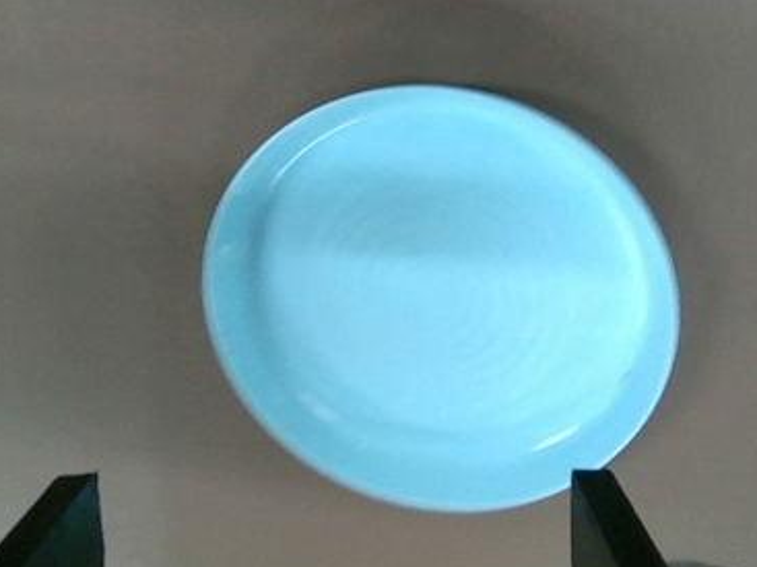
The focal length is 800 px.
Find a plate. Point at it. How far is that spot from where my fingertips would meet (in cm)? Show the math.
Where the fingertips would meet: pixel (336, 485), depth ≈ 16.4 cm
Plate: pixel (440, 283), depth ≈ 32.2 cm
Forward = object depth − fingertip depth = 32.2 − 16.4 = 15.8 cm
Right of the fingertips ≈ 3.2 cm
Down from the fingertips ≈ -2.4 cm
Straight-line distance = √(forward² + right² + down²) = √(15.8² + 3.2² + (-2.4)²) = 16.3 cm
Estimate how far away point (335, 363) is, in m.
0.346
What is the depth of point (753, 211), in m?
0.288
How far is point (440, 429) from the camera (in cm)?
34.6
